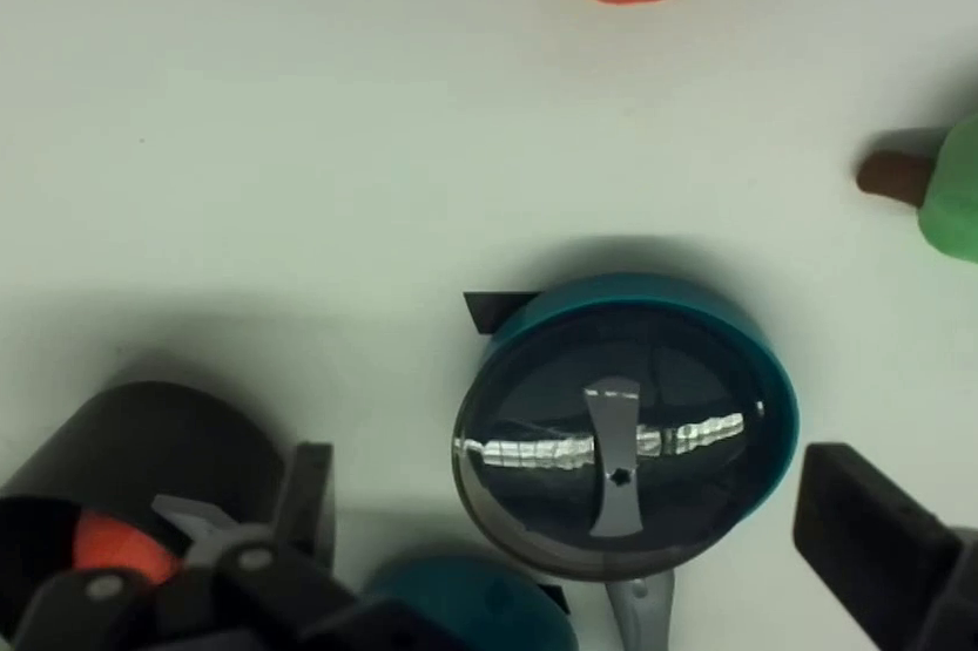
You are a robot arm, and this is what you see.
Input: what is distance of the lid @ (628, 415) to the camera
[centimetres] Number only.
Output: 28.7
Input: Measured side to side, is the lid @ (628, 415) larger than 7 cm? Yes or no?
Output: yes
